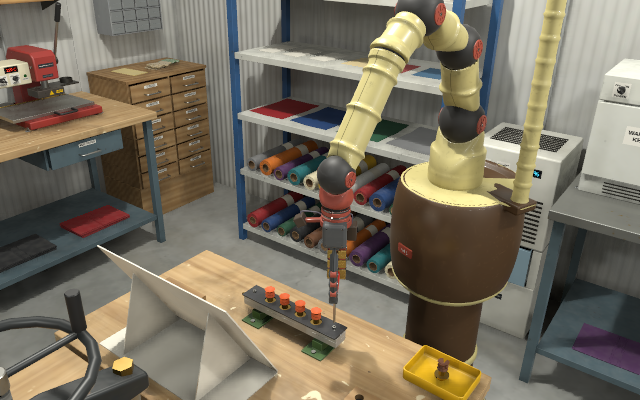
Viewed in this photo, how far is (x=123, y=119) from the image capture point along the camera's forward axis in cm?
305.4

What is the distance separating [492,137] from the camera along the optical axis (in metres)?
2.593

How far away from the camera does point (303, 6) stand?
11.045 feet

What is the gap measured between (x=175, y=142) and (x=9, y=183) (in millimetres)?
1044

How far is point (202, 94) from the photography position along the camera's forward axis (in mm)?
3882

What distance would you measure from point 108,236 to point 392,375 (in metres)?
2.376

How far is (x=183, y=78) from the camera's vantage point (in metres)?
3.707

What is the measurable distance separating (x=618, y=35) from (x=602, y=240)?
99.6 centimetres

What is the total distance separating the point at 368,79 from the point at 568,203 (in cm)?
135.8

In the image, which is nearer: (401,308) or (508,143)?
(508,143)

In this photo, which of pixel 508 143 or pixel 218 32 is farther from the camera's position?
pixel 218 32

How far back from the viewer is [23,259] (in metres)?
2.924

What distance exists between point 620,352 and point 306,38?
2.398m

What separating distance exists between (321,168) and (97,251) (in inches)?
106.42

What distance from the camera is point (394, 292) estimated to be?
308.9 cm

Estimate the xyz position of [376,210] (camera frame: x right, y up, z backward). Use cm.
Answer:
(29.5, -5.5, -288.2)

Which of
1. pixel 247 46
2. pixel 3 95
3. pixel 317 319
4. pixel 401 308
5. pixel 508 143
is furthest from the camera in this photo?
pixel 247 46

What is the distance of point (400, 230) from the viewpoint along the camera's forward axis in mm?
1638

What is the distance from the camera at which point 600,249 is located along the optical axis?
2.802 m

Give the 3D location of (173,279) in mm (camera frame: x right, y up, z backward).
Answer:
(-416, -226, -1572)

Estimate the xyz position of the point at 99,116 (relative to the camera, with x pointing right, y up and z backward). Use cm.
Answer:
(-123.5, 46.8, -309.7)

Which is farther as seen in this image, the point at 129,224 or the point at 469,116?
the point at 129,224

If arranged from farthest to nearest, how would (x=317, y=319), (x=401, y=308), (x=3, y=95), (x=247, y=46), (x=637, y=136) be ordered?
1. (x=247, y=46)
2. (x=3, y=95)
3. (x=401, y=308)
4. (x=637, y=136)
5. (x=317, y=319)
